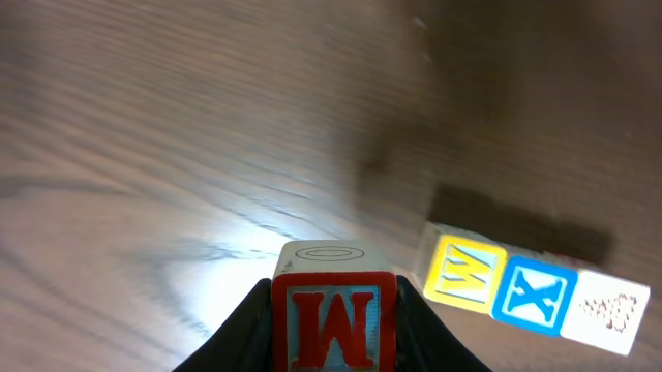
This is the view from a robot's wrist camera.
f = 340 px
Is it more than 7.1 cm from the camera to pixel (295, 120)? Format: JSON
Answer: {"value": true}
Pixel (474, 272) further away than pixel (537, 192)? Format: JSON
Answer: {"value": false}
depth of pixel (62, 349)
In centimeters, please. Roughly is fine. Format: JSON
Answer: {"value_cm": 19}
